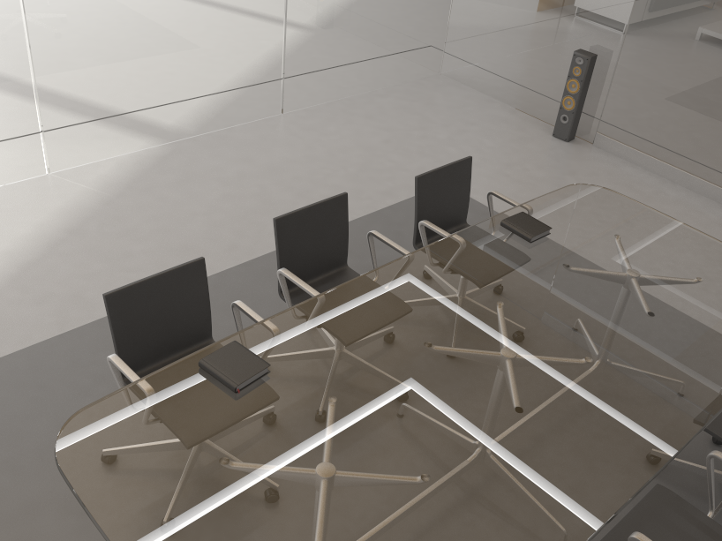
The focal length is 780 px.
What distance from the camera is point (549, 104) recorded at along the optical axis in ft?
21.5

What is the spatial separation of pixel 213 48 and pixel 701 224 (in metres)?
3.61

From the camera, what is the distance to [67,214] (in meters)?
4.72

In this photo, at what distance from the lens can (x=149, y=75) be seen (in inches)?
207

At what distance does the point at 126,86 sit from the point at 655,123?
12.5ft

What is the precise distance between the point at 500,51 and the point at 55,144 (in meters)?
3.72

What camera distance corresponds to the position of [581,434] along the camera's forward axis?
2567 mm

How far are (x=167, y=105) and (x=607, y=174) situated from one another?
326 centimetres

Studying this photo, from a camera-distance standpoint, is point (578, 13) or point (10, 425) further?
point (578, 13)

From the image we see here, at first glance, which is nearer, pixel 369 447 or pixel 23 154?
pixel 369 447

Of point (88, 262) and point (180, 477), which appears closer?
point (180, 477)

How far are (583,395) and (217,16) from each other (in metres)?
3.86

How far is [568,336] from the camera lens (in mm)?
3002

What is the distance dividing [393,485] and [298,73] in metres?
4.43

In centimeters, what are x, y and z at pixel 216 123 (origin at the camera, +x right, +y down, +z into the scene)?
(-106, -107, 582)

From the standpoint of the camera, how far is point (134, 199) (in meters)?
4.93

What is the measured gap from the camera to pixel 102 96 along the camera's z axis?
5.09 meters

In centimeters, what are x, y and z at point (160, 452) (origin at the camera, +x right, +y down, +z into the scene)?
(-60, 54, 235)

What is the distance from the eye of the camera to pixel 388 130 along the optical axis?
6.18 meters

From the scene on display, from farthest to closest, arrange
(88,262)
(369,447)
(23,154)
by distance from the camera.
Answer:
(23,154), (88,262), (369,447)

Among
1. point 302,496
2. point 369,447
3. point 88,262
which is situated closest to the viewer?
point 302,496

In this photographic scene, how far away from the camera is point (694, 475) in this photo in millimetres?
3431

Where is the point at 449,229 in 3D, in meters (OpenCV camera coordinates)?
(0.47, -0.21, 4.15)
